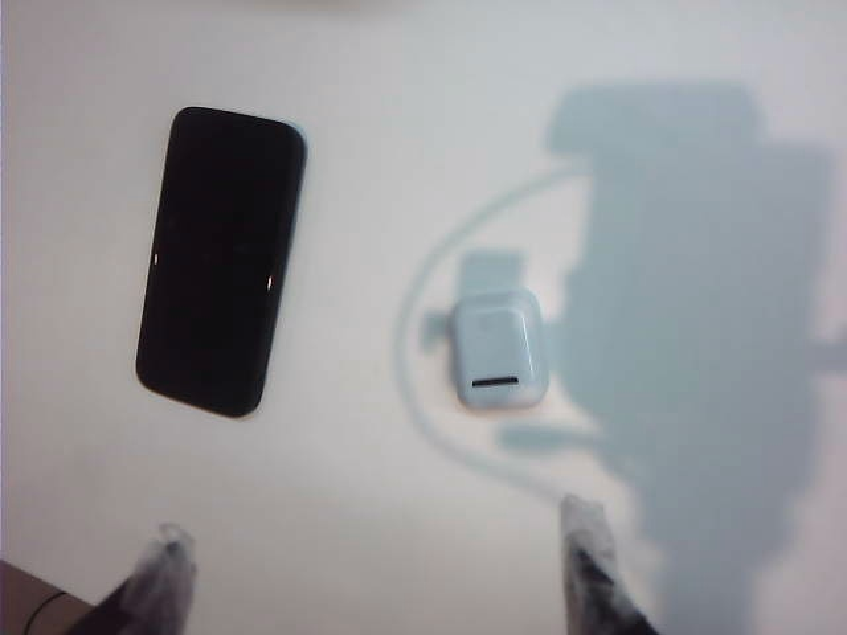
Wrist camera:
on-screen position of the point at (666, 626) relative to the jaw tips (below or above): below
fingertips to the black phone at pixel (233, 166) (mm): 283
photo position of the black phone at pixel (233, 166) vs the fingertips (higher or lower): higher
